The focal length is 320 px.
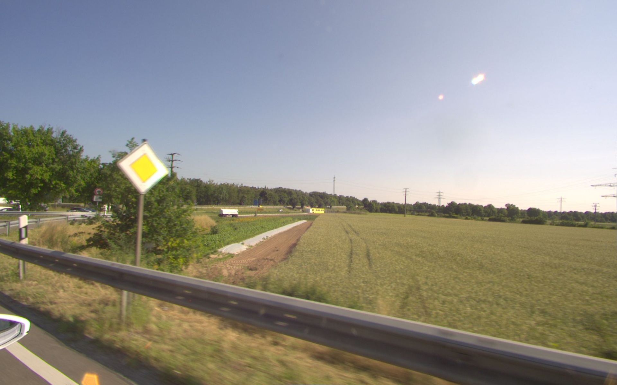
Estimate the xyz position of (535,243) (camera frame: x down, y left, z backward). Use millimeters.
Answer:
(5446, -28532, -39651)

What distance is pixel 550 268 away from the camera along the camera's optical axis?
21416mm

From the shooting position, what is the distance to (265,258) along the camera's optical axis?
90.3 feet

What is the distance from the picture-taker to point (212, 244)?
30868mm

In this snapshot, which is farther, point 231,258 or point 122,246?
point 231,258

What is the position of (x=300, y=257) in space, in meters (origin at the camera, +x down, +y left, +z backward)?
(4.01, 0.60, -22.37)

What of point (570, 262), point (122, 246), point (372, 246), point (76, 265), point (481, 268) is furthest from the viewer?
point (372, 246)

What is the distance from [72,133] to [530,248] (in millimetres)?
52167

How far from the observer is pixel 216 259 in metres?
25.2

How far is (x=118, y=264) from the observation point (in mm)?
8961

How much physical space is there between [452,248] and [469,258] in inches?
159

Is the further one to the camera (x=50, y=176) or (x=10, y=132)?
(x=50, y=176)

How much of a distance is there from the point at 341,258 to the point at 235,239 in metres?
18.5

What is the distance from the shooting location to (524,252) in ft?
103

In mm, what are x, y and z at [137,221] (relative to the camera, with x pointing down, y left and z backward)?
(920, 6964, -12832)

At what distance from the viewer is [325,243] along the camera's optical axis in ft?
96.8

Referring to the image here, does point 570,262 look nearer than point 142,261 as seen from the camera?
No

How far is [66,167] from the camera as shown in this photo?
114 feet

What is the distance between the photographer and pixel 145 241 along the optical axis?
11281mm

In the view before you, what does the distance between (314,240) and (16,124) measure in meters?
32.3

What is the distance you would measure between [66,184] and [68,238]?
26827 millimetres

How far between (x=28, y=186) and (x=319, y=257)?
3363 centimetres

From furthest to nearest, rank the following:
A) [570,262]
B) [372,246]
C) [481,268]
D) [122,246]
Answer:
[372,246] → [570,262] → [481,268] → [122,246]
